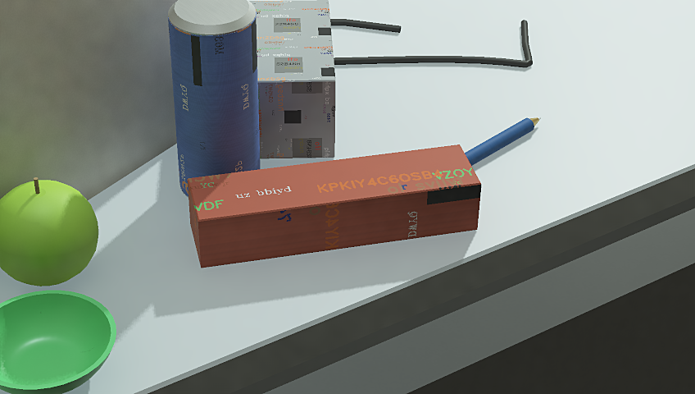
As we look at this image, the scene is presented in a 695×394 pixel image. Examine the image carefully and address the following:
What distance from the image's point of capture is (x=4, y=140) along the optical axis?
2.608ft

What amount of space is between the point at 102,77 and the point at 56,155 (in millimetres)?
56

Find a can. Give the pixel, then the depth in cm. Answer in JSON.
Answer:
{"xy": [215, 87], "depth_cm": 81.5}

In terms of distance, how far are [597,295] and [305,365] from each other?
170.0 centimetres

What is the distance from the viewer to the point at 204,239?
0.810 m

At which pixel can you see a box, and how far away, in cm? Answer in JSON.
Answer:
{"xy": [332, 204], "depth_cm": 81.8}

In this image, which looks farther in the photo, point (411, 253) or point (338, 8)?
point (338, 8)

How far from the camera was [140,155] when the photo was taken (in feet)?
2.968

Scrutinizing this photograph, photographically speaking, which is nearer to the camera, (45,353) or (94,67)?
(45,353)

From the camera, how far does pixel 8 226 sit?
773 mm

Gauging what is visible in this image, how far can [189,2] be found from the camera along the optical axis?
2.680 feet

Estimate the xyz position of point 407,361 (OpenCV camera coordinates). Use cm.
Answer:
(1.6, 4.5, 36.7)

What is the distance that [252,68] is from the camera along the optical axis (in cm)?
82.5

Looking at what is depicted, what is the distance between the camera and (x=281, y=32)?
0.934 metres

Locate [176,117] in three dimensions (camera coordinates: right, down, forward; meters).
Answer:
(-0.107, -0.050, 0.847)

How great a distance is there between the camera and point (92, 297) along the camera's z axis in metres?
0.800

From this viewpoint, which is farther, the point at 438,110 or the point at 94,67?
the point at 438,110

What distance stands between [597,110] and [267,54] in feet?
0.808

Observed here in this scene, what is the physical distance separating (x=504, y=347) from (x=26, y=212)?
1.517 ft
